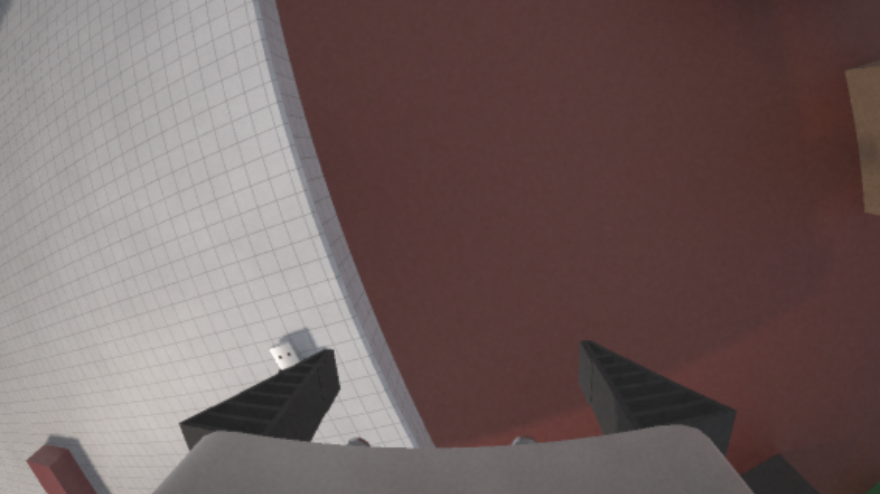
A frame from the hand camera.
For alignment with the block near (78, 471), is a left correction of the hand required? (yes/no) yes
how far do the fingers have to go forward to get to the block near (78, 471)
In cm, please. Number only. 3.4
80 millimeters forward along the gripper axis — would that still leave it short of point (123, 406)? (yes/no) no
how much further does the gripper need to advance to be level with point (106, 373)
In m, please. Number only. 0.039
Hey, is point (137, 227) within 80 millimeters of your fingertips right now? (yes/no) no
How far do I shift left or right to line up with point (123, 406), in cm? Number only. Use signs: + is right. -21.5
